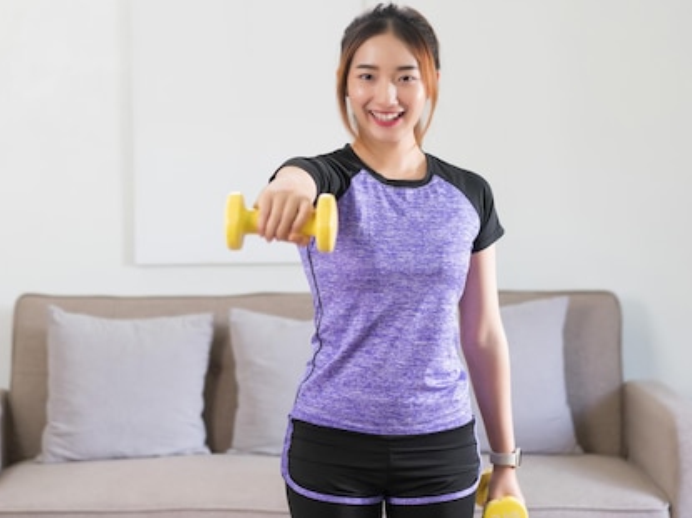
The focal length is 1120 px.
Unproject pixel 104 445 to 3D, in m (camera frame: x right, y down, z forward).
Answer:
(-0.67, 0.52, 3.10)

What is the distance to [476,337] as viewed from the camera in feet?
5.27

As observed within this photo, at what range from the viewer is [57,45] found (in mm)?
3433

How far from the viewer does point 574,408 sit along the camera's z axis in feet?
10.9

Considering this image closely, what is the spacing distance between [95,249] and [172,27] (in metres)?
0.73

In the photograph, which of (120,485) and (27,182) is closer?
(120,485)

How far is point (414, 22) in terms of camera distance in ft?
4.94

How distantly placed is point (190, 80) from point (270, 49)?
266mm

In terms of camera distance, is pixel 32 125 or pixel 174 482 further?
pixel 32 125

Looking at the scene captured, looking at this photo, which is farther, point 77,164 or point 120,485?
point 77,164

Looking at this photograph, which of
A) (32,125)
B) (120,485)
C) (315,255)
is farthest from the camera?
(32,125)

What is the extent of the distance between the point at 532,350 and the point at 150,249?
3.97ft

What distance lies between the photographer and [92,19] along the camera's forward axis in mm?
3438

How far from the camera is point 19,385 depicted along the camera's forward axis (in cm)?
327

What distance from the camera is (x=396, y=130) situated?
1471 mm

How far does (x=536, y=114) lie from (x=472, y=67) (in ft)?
0.80

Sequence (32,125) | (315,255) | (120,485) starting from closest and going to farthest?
(315,255) < (120,485) < (32,125)

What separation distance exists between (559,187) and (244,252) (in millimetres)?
1005

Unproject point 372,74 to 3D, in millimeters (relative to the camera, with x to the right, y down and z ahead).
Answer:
(35, -244, 1478)

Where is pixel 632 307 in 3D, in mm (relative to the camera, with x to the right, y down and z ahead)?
(898, 152, 3556)

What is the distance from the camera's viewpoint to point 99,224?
3.49 meters

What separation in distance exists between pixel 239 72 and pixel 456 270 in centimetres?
213

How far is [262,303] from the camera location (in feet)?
11.0
